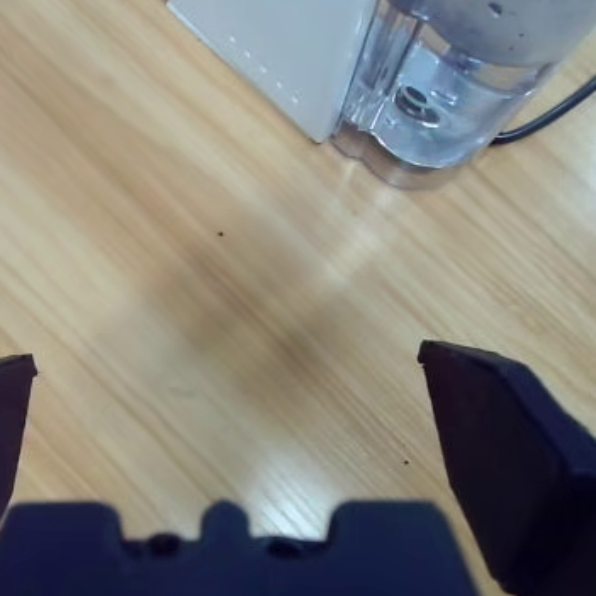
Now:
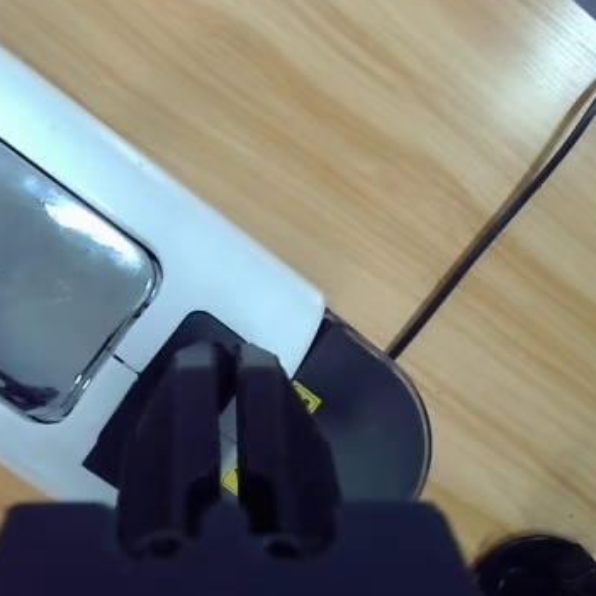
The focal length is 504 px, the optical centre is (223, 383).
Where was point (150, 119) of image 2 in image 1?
out of view
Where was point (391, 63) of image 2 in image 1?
out of view
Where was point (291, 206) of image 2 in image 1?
out of view
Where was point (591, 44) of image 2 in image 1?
out of view
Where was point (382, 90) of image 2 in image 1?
out of view
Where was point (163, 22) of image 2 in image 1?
out of view
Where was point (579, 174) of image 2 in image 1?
out of view
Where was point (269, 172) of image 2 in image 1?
out of view
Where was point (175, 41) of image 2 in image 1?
out of view
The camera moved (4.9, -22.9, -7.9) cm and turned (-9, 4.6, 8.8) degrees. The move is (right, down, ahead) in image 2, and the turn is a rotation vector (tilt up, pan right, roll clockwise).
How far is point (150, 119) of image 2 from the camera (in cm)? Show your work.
Match in image 1: out of view, so can't triangulate
Estimated depth ≈ 33.0 cm
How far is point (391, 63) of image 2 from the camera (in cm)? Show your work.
Match in image 1: out of view, so can't triangulate
Estimated depth ≈ 33.7 cm
